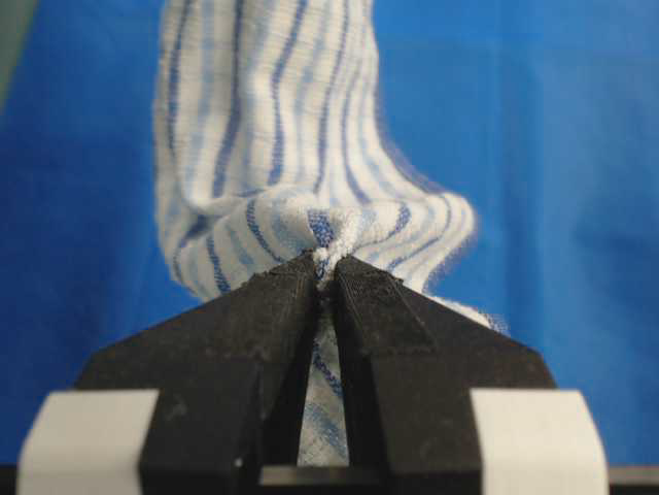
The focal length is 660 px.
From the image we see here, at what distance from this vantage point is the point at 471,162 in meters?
0.554

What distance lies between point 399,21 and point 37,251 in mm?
385

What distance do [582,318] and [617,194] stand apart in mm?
118

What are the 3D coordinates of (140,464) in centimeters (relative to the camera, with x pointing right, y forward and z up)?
(-1.9, 7.1, -2.4)

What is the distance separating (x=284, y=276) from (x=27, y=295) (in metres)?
0.419

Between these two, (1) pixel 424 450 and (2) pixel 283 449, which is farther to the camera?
(2) pixel 283 449

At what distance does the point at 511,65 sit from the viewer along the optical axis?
0.601m

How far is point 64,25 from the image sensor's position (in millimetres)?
616

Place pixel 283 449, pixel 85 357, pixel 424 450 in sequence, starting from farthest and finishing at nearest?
pixel 85 357 > pixel 283 449 > pixel 424 450

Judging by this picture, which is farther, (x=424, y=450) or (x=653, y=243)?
(x=653, y=243)

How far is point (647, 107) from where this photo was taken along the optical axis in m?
0.582

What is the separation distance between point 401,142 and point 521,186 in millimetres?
107

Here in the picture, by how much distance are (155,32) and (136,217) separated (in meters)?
0.196

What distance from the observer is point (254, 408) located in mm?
88

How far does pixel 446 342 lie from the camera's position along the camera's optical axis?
0.318 ft

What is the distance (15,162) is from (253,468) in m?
0.532

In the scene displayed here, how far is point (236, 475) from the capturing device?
3.12 inches

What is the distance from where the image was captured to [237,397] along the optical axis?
87mm

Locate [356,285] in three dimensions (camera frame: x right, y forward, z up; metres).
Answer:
(0.008, 0.130, -0.008)

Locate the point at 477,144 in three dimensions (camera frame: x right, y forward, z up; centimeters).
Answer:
(13.7, 56.2, 8.3)

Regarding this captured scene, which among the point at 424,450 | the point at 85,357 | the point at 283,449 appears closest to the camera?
the point at 424,450

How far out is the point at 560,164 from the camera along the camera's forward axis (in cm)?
55.4
